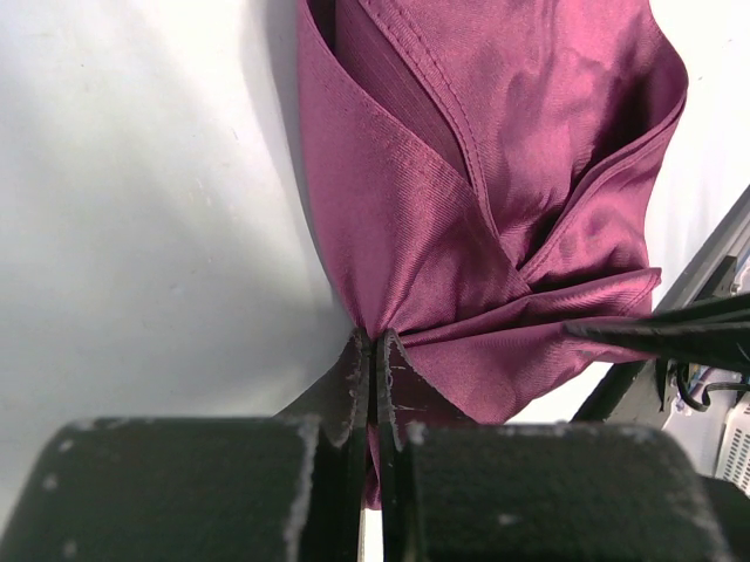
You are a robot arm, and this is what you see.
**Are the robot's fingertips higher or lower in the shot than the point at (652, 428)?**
higher

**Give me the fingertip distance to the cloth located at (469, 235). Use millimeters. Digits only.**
51

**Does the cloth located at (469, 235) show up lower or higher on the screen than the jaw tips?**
higher

